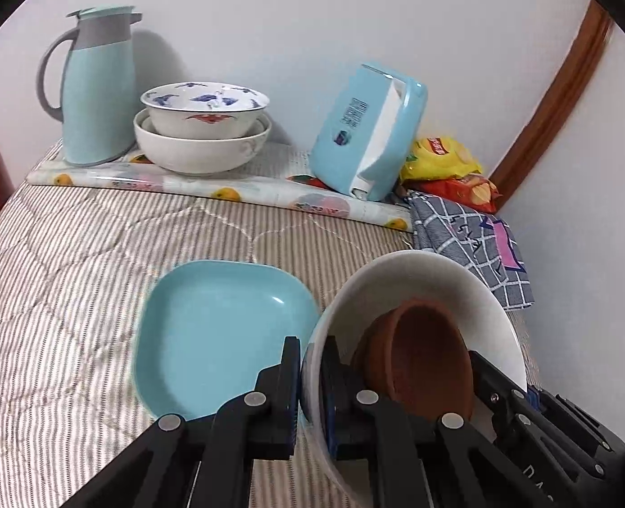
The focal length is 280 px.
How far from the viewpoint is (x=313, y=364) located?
0.083m

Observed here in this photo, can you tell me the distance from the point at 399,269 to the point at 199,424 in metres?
0.104

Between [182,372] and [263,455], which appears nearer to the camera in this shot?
[263,455]

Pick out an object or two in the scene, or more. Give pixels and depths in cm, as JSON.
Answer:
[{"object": "white bowl", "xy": [426, 276], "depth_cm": 13.4}]

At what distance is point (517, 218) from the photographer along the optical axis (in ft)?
1.850

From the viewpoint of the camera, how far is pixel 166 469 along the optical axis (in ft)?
0.143

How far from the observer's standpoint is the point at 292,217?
363 mm

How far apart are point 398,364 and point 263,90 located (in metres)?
0.462

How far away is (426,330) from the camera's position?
4.97 inches

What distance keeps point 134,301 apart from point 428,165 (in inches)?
19.12

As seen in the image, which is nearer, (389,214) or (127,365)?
(127,365)

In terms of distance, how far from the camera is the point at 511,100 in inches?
17.36

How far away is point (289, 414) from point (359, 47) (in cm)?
50.8

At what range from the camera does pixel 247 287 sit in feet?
0.792

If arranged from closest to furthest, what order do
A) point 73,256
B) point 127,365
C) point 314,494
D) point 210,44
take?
point 314,494, point 127,365, point 73,256, point 210,44

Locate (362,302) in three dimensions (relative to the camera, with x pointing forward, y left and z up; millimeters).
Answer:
(121, -22, -22)

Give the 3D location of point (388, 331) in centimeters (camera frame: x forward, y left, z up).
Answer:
(9.7, -2.8, -2.8)

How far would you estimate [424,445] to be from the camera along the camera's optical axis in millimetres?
60
